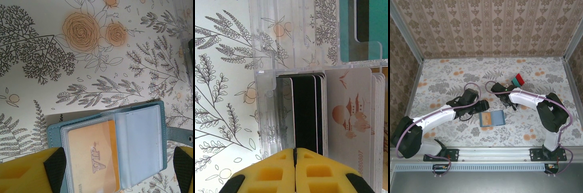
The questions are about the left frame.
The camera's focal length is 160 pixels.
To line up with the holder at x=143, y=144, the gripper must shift right.
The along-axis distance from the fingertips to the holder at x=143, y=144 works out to 8 cm.
